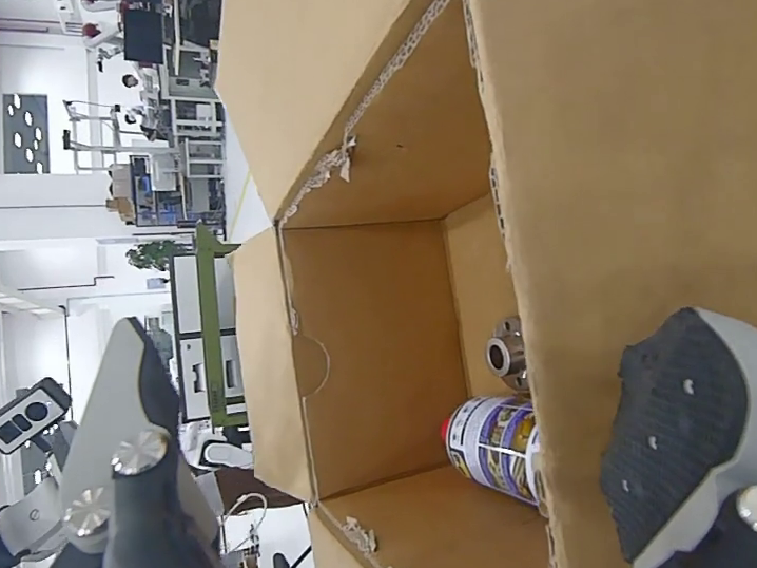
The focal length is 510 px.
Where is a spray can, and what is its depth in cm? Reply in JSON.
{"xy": [489, 436], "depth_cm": 31.6}
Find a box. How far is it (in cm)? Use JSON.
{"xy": [714, 115], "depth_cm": 12.2}
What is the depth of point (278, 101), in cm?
29.1
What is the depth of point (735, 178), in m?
0.12
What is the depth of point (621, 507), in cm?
9.2
